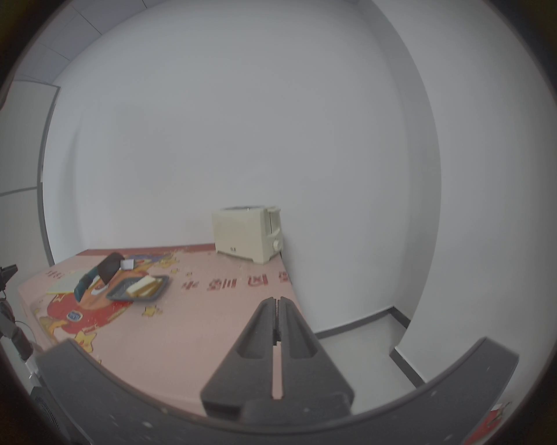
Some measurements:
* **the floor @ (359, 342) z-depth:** 793 millimetres.
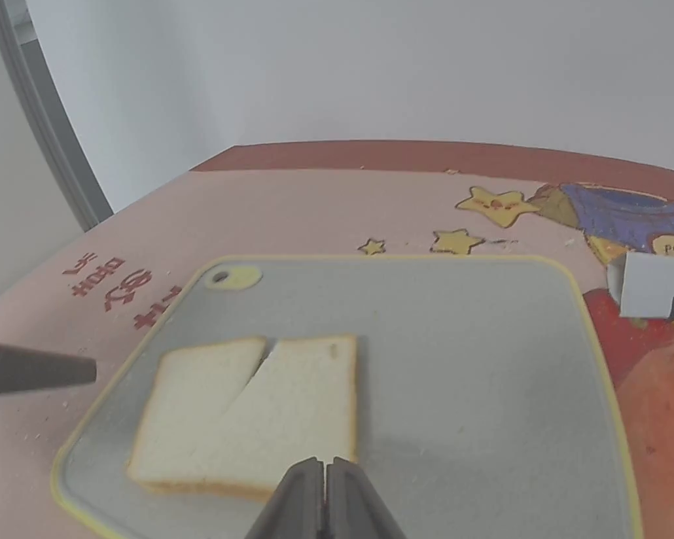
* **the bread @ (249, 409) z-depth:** 134 millimetres.
